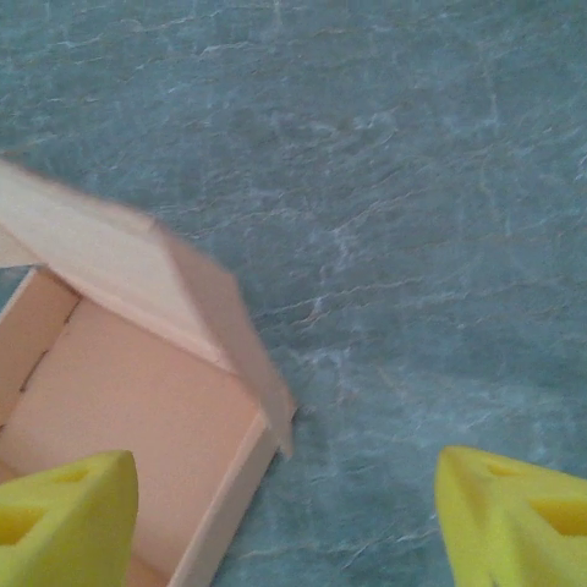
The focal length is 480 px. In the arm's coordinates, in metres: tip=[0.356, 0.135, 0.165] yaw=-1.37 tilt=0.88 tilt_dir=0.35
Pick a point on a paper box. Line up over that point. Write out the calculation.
Paper box: pixel (124, 345)
Where the gripper would land: (337, 486)
Gap right in the picture ~ -0.116 m
Gap up in the picture ~ 0.075 m
Picture right, in the arm's axes = (cos(yaw), sin(yaw)) = (cos(-1.37), sin(-1.37)) = (0.199, -0.980)
Picture up, in the arm's axes = (-sin(yaw), cos(yaw)) = (0.980, 0.199)
Move = gap right * picture right + gap up * picture up = -0.116 * (0.199, -0.980) + 0.075 * (0.980, 0.199) = (0.050, 0.129) m
Target = tip + move = (0.356, 0.135) + (0.050, 0.129) = (0.406, 0.264) m
Distance to move = sqrt(0.050**2 + 0.129**2) = 0.138 m
Lined up before the move (within 0.02 m)? 0.138 >= 0.02, so no
